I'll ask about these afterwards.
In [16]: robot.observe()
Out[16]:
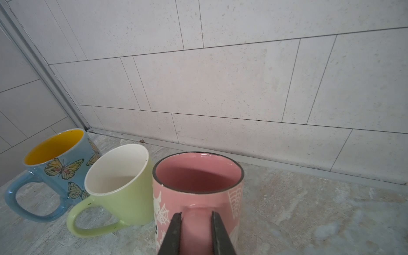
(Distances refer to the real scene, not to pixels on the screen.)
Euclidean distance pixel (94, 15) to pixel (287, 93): 0.38 m
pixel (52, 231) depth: 0.23 m
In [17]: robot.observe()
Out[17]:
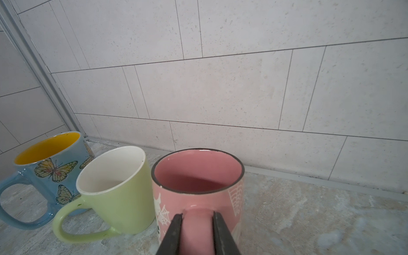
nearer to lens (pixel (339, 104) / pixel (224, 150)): pixel (339, 104)
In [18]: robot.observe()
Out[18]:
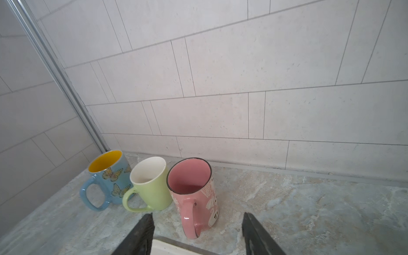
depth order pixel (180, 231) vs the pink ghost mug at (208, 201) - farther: pixel (180, 231)
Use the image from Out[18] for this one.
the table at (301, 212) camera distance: 0.30 m
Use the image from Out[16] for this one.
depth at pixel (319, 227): 0.20 m
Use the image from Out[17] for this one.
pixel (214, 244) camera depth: 0.07 m
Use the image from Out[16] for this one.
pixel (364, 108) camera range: 0.22 m
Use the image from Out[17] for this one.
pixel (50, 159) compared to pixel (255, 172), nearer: pixel (50, 159)
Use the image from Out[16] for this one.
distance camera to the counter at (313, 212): 0.21 m
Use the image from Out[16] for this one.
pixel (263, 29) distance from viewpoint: 0.22 m
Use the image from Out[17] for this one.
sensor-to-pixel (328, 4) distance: 0.19 m
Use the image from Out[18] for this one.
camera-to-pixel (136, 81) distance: 0.45 m
